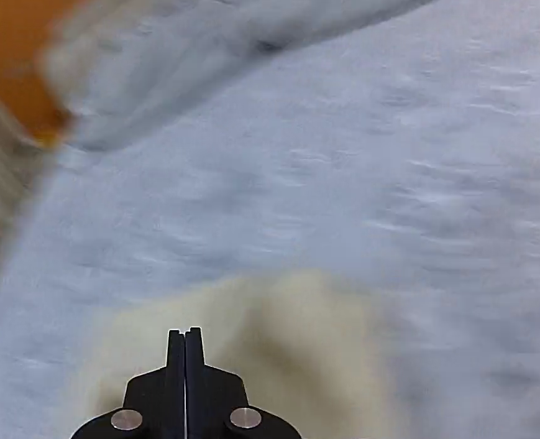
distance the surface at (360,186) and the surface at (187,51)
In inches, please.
33.6 in
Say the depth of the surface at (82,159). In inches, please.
42.6 in
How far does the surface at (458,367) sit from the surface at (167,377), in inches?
9.8 in
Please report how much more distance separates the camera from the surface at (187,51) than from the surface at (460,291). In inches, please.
30.7 in
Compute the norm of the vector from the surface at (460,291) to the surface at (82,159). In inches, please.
43.4 in
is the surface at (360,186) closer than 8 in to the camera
No
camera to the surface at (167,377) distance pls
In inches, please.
3.8 in
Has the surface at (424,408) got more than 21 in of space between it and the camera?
No
